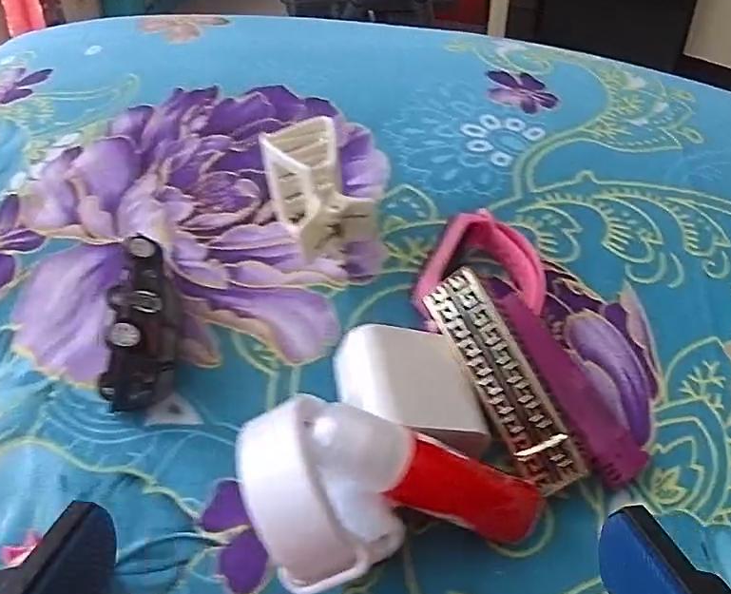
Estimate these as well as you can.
Judging by depth only, is pixel column 128, row 507 nearer to the viewer than pixel column 302, row 87? (Y/N)
Y
depth of pixel column 699, row 335
A rough figure will do.
221 millimeters
I want to know how far pixel column 458, row 357 is from pixel column 302, row 87. A rough figure will do.
213 millimeters
Let me know the depth of pixel column 661, row 34. A rough figure will do.
1044 millimeters
